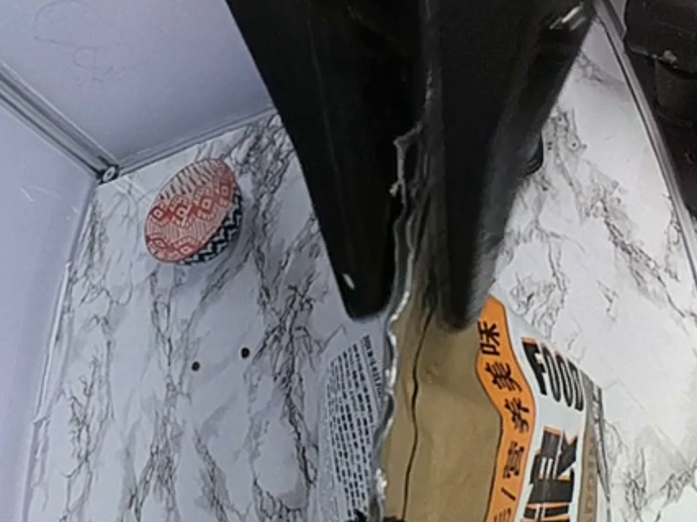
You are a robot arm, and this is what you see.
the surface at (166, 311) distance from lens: 22 inches
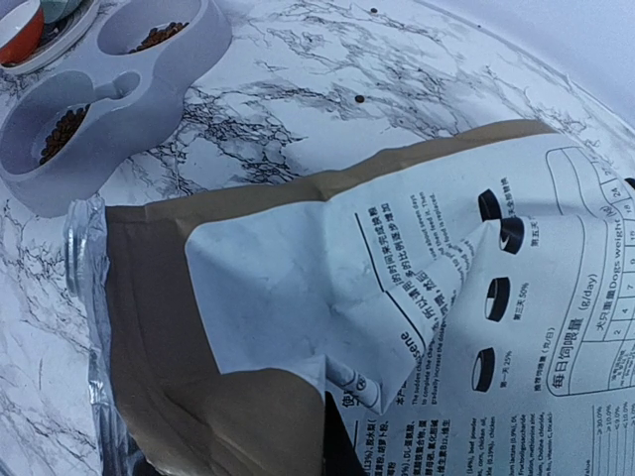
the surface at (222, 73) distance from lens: 13 inches
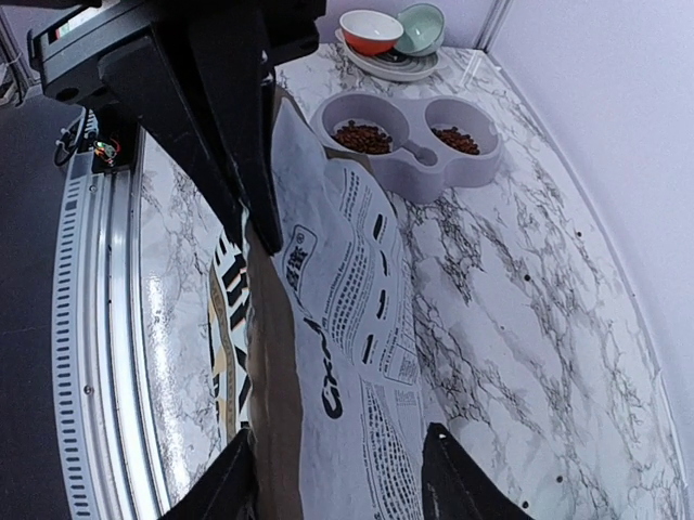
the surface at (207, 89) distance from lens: 4 inches
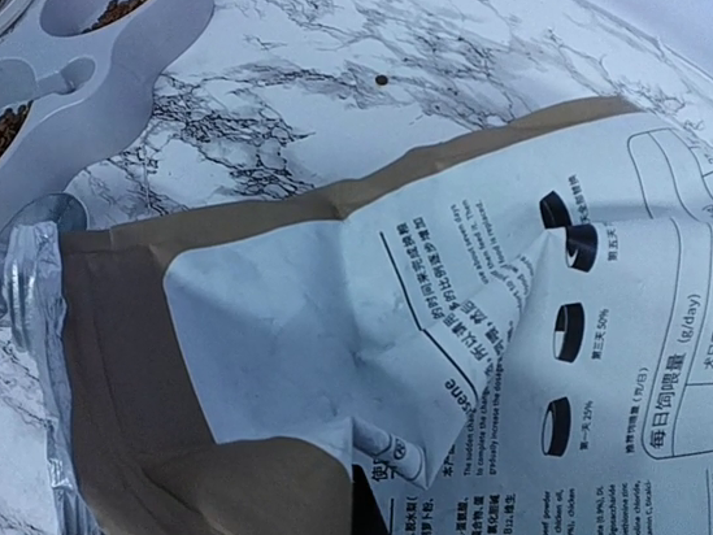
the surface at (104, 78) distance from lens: 10 inches
